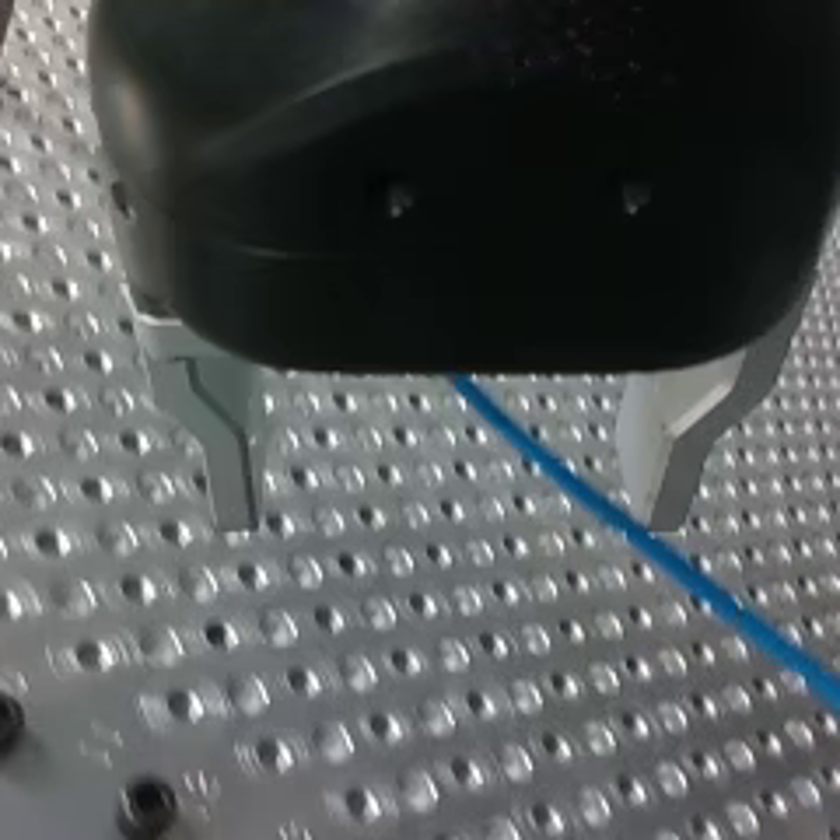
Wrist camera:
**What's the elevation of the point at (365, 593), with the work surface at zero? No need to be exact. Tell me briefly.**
Its height is 0 mm.

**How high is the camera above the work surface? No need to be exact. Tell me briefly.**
The camera is at 171 mm.

